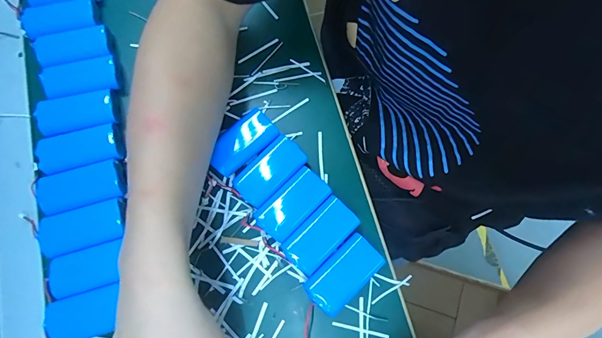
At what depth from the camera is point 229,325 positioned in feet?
0.99

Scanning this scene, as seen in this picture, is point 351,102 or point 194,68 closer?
point 194,68

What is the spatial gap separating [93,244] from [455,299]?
37.57 inches

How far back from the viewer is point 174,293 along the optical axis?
0.21 metres

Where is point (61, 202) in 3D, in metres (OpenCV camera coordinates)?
(-0.214, 0.030, 0.320)

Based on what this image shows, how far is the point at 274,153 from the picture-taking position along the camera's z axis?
32.9cm

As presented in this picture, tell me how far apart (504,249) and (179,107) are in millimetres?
1041

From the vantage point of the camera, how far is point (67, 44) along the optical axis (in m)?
0.37

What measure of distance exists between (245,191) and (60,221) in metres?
0.17

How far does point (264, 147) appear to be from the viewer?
334 mm

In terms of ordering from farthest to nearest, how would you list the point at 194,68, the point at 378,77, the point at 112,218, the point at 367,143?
the point at 367,143
the point at 378,77
the point at 112,218
the point at 194,68

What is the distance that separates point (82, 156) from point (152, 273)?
0.18 metres

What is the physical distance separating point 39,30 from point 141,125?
0.23 meters

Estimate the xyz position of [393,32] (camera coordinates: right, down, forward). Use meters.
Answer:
(0.073, -0.107, 0.271)

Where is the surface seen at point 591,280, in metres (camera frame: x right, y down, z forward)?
(0.251, 0.096, 0.289)

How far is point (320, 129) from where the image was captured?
0.35 metres

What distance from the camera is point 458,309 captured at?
3.132 feet

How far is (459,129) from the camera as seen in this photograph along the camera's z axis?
324mm

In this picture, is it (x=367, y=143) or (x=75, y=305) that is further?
(x=367, y=143)

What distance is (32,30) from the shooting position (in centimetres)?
36.7

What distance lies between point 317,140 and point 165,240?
0.579 feet

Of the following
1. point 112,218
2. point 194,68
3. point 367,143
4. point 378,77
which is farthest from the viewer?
point 367,143

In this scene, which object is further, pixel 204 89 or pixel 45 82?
pixel 45 82
